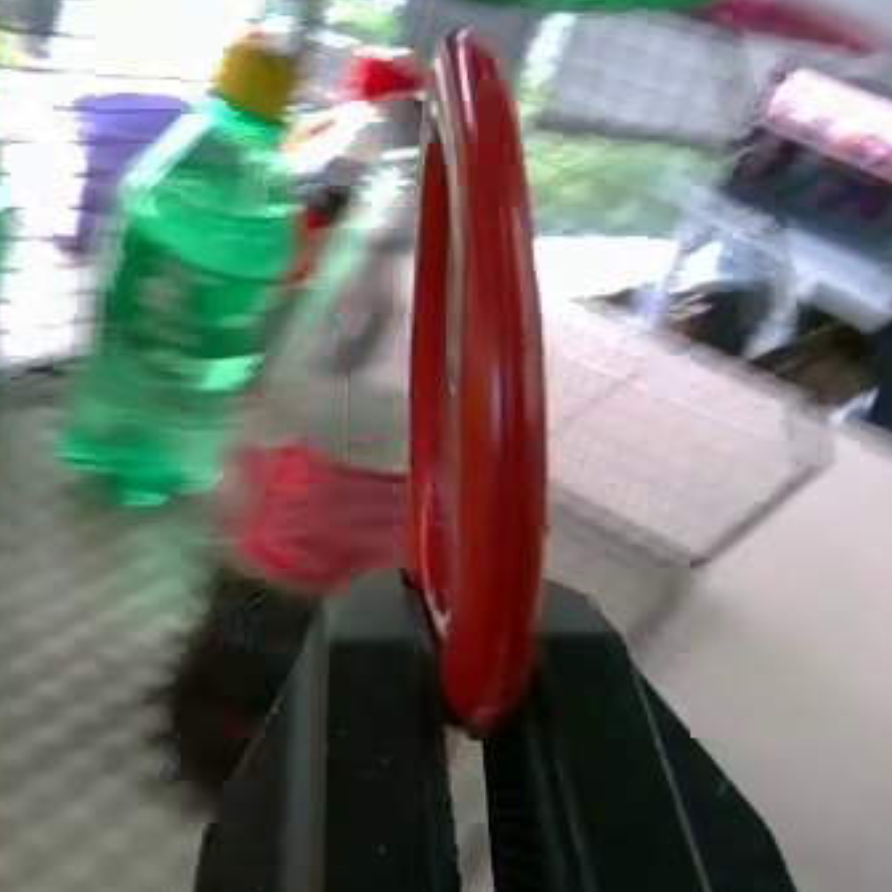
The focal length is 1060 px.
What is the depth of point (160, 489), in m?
0.379
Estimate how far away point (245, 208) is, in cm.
32.6
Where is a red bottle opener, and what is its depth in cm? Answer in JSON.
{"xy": [476, 396], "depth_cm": 6.6}
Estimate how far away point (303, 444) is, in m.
0.234
